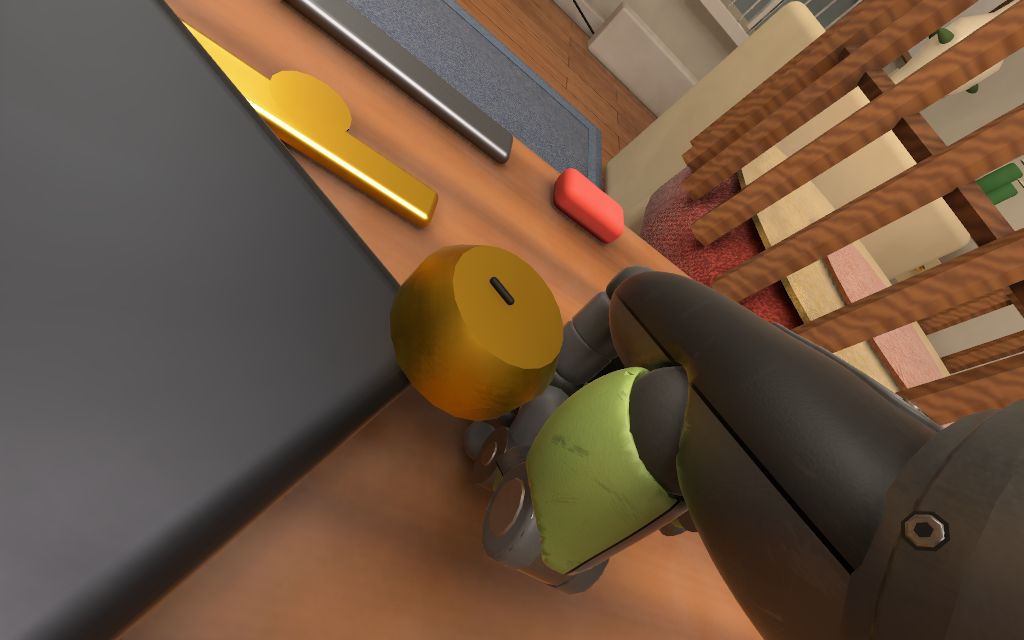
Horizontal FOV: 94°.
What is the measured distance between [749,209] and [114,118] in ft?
2.954

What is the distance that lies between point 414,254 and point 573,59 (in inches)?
120.37

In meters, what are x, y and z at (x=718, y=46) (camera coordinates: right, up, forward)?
(1.419, 1.879, 3.283)

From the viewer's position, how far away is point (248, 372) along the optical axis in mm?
88

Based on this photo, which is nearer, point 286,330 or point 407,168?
point 286,330

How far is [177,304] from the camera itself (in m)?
0.086

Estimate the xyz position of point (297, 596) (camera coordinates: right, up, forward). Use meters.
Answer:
(-0.054, -0.069, 0.119)

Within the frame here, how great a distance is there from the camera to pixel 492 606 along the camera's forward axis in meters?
0.150

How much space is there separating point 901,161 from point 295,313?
2.093 metres

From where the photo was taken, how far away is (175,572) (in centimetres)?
7.2

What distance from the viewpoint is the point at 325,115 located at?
0.191 metres

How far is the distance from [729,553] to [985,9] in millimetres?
4366

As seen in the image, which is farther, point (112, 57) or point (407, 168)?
point (407, 168)

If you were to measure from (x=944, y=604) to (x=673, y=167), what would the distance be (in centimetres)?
196.1

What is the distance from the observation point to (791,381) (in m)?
0.071

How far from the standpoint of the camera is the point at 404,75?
238mm

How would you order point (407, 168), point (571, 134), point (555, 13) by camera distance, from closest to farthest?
point (407, 168), point (571, 134), point (555, 13)

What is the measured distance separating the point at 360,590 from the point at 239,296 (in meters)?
0.086

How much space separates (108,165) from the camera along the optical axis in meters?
0.089

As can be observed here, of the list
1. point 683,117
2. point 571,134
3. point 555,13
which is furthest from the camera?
point 555,13

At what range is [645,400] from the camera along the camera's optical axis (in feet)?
0.286

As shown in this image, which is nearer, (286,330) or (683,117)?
(286,330)

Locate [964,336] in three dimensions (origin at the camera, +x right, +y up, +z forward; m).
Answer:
(2.195, -0.080, 2.317)
